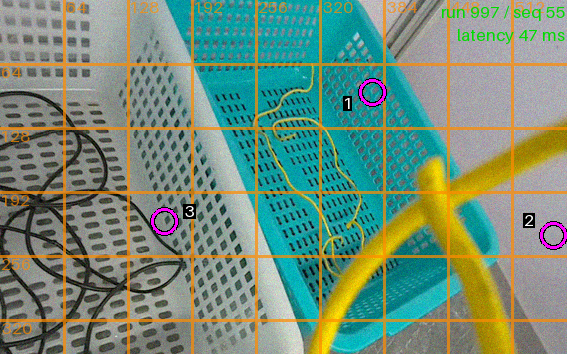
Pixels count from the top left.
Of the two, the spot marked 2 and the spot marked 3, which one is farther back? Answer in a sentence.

Looking at the spot marked 2 and the spot marked 3, the one further back is the spot marked 2.

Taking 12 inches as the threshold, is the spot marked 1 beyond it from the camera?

Yes.

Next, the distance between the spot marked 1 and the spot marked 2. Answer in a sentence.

In the real scene, the spot marked 1 and the spot marked 2 are separated by 12.9 inches, point to point.

